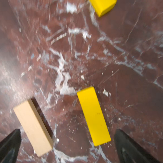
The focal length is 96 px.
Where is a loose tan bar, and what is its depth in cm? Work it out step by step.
Location: (33, 127)
Edge pixels: (21, 103), (47, 152)
Size in pixels = sqrt((47 - 21)**2 + (152 - 103)**2) = 55 px
Actual size ~ 9.1 cm
Distance from the camera = focal length * actual size / size in pixels = 96 * 9.1 / 55 = 15.9 cm
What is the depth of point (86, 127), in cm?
17.9
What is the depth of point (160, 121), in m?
0.18
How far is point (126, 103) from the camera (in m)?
0.18
